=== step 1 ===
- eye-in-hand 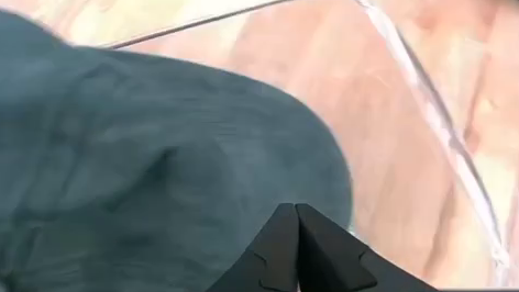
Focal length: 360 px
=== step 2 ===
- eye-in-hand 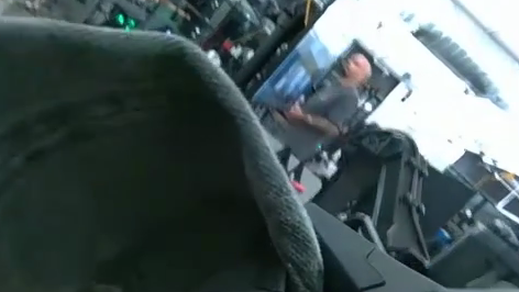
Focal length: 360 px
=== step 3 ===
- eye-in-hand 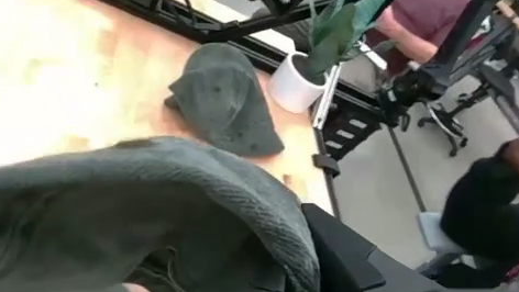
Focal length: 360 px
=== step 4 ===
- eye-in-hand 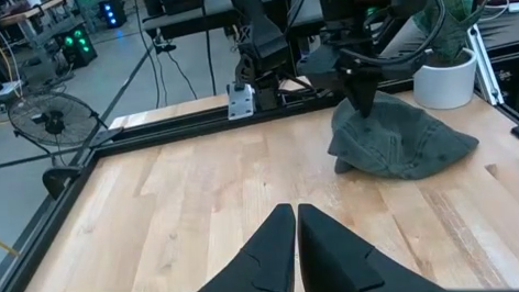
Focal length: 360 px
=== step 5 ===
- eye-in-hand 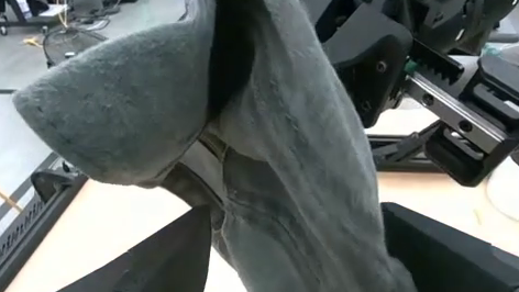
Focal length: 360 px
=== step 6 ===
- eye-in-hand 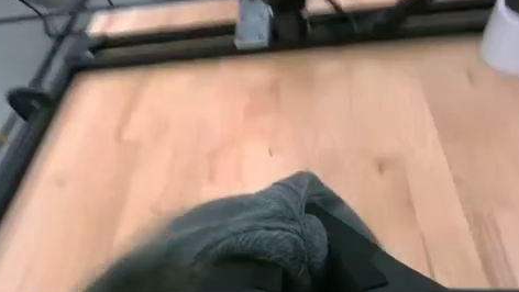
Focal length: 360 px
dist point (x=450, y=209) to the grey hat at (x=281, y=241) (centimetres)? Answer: Between point (x=450, y=209) and the grey hat at (x=281, y=241), the distance is 34.7 cm.
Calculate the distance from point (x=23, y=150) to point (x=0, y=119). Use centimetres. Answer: distance from point (x=23, y=150) to point (x=0, y=119) is roughly 185.6 cm
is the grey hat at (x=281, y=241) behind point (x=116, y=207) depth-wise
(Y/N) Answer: N
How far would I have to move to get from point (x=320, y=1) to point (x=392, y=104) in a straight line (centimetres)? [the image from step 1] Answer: The Euclidean distance from point (x=320, y=1) to point (x=392, y=104) measures 10.0 cm.
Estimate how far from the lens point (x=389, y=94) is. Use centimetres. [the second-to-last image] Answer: The depth of point (x=389, y=94) is 17.5 cm.
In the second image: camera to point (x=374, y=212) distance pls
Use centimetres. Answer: The z-distance from the camera to point (x=374, y=212) is 42.0 cm.
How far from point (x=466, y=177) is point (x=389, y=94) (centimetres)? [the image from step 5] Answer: The Euclidean distance from point (x=389, y=94) to point (x=466, y=177) measures 5.5 cm.
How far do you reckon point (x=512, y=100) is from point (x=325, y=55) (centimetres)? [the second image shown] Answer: From point (x=512, y=100) to point (x=325, y=55) it is 363.0 cm.
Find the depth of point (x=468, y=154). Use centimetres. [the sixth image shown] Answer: In camera coordinates, point (x=468, y=154) has a depth of 40.1 cm.
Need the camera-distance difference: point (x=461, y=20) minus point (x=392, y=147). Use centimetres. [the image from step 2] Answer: Along the optical axis, point (x=461, y=20) is offset behind point (x=392, y=147) by 322.2 cm.
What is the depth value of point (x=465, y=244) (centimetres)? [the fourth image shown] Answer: The camera sees point (x=465, y=244) at a depth of 38.1 cm.
